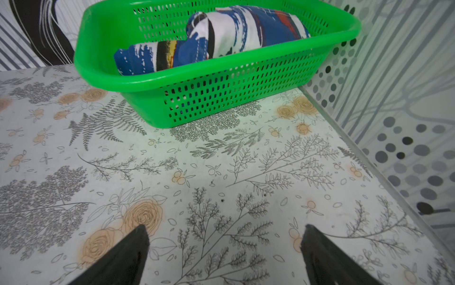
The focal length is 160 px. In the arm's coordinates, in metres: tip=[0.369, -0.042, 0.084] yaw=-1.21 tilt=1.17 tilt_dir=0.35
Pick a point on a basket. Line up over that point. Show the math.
Basket: pixel (234, 94)
Where the gripper would land: (225, 253)
Gap right in the picture ≈ 0.011 m
Gap up in the picture ≈ 0.173 m
Picture right, in the arm's axes = (cos(yaw), sin(yaw)) = (cos(-1.21), sin(-1.21)) = (0.353, -0.936)
Picture up, in the arm's axes = (-sin(yaw), cos(yaw)) = (0.936, 0.353)
Move = gap right × picture right + gap up × picture up = 0.011 × (0.353, -0.936) + 0.173 × (0.936, 0.353) = (0.166, 0.051) m
Goal = tip + move = (0.369, -0.042) + (0.166, 0.051) = (0.535, 0.009) m
Length of the move = √(0.166² + 0.051²) = 0.174 m
Lined up before the move (within 0.02 m)? 0.174 ≥ 0.02, so no
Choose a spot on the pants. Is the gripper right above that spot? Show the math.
Pants: pixel (222, 37)
Where the gripper would land: (225, 253)
Gap right in the picture ≈ -0.007 m
Gap up in the picture ≈ 0.181 m
Picture right, in the arm's axes = (cos(yaw), sin(yaw)) = (cos(-1.21), sin(-1.21)) = (0.353, -0.936)
Picture up, in the arm's axes = (-sin(yaw), cos(yaw)) = (0.936, 0.353)
Move = gap right × picture right + gap up × picture up = -0.007 × (0.353, -0.936) + 0.181 × (0.936, 0.353) = (0.167, 0.070) m
Goal = tip + move = (0.369, -0.042) + (0.167, 0.070) = (0.536, 0.028) m
Length of the move = √(0.167² + 0.070²) = 0.181 m
Lined up (within 0.02 m)? 0.181 ≥ 0.02, so no
